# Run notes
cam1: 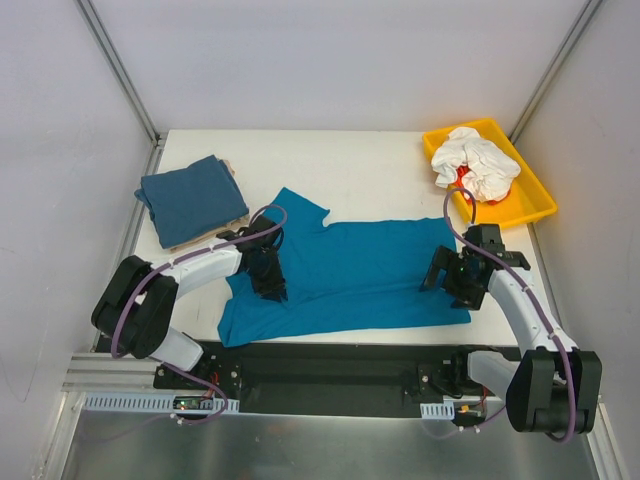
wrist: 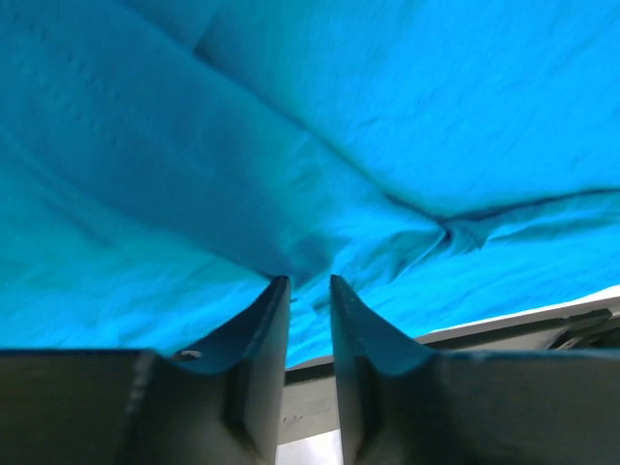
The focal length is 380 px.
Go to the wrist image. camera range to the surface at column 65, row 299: 13 centimeters
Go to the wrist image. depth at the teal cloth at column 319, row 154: 12 centimeters
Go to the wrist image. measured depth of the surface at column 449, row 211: 16 centimeters
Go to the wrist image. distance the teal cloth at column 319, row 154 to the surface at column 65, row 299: 10 centimeters
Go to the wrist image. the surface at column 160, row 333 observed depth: 16 centimeters
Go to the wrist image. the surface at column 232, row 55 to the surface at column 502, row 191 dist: 13 centimeters
